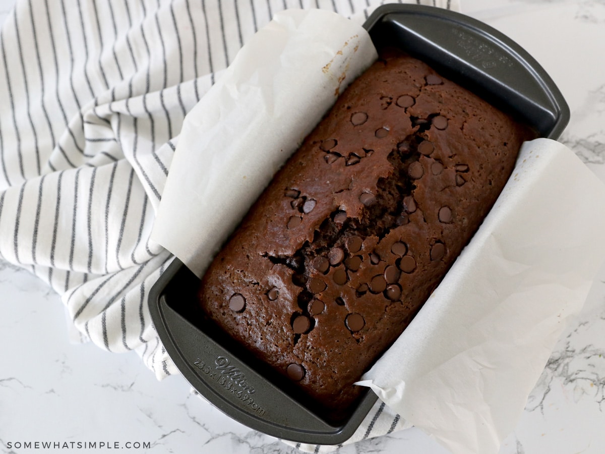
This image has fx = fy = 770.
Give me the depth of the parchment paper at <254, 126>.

Looks like 50.7 centimeters.

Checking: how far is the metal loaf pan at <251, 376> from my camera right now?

46.8 centimeters or so.

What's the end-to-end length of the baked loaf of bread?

About 21.2 centimeters.

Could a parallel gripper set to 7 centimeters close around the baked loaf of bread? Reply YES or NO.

NO

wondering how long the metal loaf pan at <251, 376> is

I'd put the metal loaf pan at <251, 376> at 30.5 centimeters.

